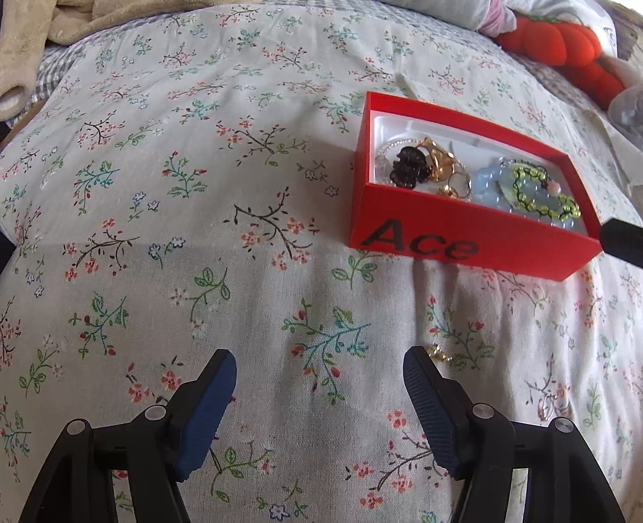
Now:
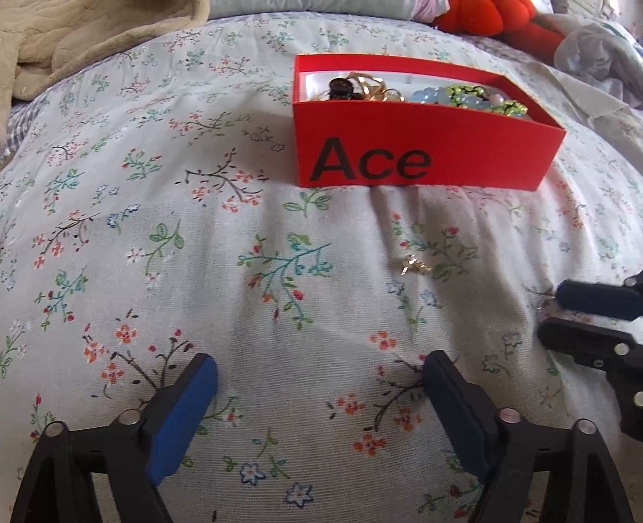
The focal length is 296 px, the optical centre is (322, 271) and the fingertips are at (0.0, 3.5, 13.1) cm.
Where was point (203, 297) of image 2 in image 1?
[247, 355]
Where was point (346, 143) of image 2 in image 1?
[405, 225]
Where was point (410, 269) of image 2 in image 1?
[432, 356]
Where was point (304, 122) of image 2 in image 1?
[373, 202]
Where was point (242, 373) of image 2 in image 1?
[279, 432]
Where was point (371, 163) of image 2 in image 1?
[422, 243]
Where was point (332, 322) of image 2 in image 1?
[360, 401]
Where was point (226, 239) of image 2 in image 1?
[273, 300]
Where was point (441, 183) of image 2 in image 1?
[479, 265]
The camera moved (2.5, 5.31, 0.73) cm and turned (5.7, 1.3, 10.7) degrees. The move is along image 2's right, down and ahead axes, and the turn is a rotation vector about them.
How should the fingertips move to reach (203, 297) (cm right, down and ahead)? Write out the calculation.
Match in image 1: (247, 355)
Lens distortion: small
With the camera's turn undone = (247, 355) rotated by (-5.7, -1.3, -10.7) degrees = (257, 402)
Shift in y = 402 - 297 = 105 px
Pixels from centre = 402 - 271 = 131 px
Depth = (focal length * move down - pixels from centre * move ahead) / shift = (296 * 5.31 - 131 * 0.73) / 105 = (1571.76 - 95.63) / 105 = 1476.13 / 105 = 14.1 cm
Right of the camera ≈ -6.0 cm
Down from the camera ≈ 1.3 cm
Offset = (right, down, depth) - fingertips = (-6.0, 1.3, 14.1) - (0.0, 3.5, 13.1) = (-6.0, -2.2, 1.0) cm
Is that point where the fingertips would close? no
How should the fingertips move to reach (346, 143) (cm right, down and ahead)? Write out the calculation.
Match in image 1: (405, 225)
Lens distortion: small
With the camera's turn undone = (405, 225) rotated by (-5.7, -1.3, -10.7) degrees = (390, 241)
Shift in y = 241 - 143 = 98 px
Pixels from centre = 241 - 271 = -30 px
Depth = (focal length * move down - pixels from centre * move ahead) / shift = (296 * 5.31 - (-30) * 0.73) / 98 = (1571.76 - (-21.9)) / 98 = 1593.66 / 98 = 16.3 cm
Right of the camera ≈ 1.4 cm
Down from the camera ≈ -7.5 cm
Offset = (right, down, depth) - fingertips = (1.4, -7.5, 16.3) - (0.0, 3.5, 13.1) = (1.4, -11.0, 3.2) cm
Is that point where the fingertips would close? no
